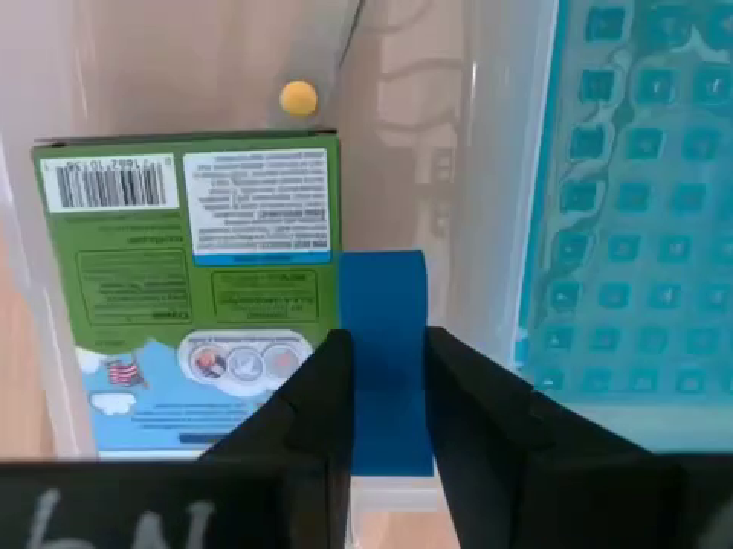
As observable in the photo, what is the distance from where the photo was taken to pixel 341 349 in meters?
0.094

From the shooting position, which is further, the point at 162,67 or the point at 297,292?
the point at 162,67

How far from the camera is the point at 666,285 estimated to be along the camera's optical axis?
0.538ft

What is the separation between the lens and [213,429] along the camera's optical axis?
125 mm

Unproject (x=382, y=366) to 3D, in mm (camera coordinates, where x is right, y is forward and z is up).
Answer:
(3, 102, -19)

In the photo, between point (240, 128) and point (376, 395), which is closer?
point (376, 395)

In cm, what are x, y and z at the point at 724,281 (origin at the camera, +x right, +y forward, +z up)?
(11.4, 16.3, -0.2)

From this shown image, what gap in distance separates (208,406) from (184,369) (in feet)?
0.037

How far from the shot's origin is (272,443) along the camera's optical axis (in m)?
0.060

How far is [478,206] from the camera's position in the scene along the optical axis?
160 millimetres

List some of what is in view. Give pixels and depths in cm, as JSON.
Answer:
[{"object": "crayon box", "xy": [190, 292], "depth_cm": 11.6}]

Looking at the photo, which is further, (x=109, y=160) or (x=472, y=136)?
(x=472, y=136)

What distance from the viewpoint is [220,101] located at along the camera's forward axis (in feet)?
0.470

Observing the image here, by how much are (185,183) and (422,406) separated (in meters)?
0.072

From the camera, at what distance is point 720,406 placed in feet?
0.581

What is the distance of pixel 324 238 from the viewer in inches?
4.49

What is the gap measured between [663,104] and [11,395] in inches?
9.22

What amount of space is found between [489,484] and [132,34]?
0.476 feet
